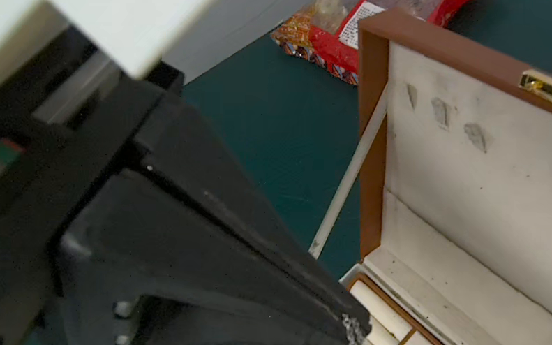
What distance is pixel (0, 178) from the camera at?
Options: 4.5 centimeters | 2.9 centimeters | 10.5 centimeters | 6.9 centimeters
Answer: 10.5 centimeters
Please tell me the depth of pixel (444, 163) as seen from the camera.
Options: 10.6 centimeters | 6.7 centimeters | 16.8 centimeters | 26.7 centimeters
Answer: 26.7 centimeters
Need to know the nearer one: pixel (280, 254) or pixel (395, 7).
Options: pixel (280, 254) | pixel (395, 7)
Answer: pixel (280, 254)
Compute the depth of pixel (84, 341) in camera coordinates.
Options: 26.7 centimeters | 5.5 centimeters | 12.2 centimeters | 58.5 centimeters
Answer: 12.2 centimeters
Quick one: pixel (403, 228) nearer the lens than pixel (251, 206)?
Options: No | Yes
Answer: No
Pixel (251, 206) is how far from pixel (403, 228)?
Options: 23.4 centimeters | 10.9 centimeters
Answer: 23.4 centimeters
